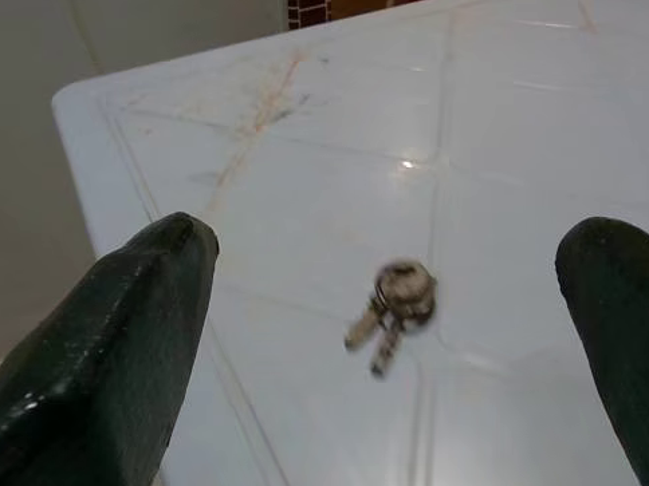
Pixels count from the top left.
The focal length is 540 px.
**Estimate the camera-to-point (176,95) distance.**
Roughly 35.8 cm.

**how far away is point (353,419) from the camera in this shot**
Roughly 18.6 cm.

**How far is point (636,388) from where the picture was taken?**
Roughly 7.8 cm.

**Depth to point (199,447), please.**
Roughly 18.1 cm.

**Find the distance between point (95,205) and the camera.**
Roughly 27.8 cm.

